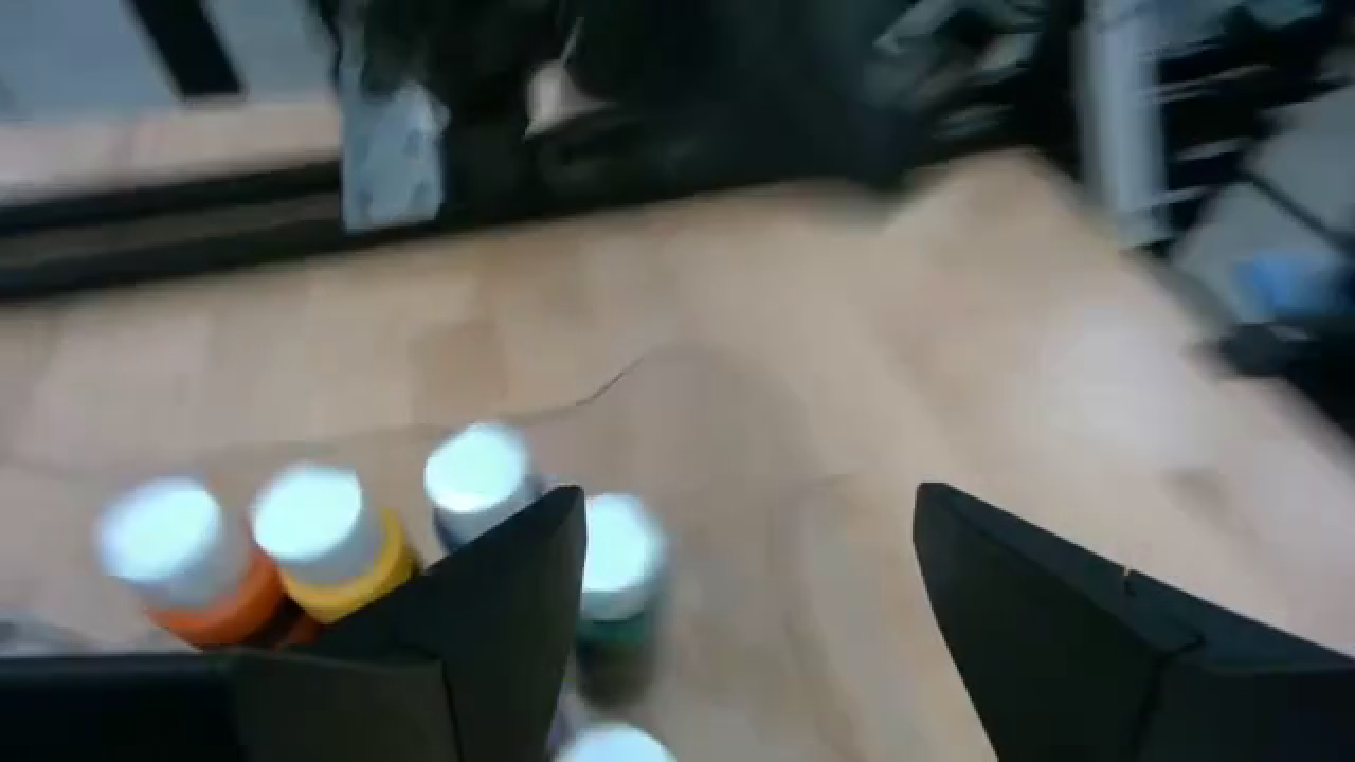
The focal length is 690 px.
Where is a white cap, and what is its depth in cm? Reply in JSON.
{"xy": [172, 547], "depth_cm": 17.2}
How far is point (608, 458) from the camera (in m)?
0.316
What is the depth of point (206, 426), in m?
0.318
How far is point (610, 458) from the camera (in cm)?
31.6
